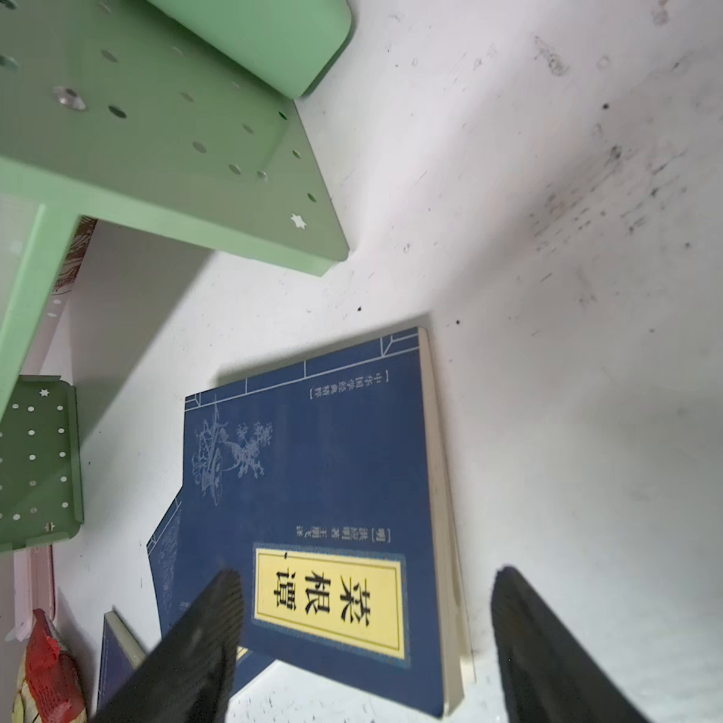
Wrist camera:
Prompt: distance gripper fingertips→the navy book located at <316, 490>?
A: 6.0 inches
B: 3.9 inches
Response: B

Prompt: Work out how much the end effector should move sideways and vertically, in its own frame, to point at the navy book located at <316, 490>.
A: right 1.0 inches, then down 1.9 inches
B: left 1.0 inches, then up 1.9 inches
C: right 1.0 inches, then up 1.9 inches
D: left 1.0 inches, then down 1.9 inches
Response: D

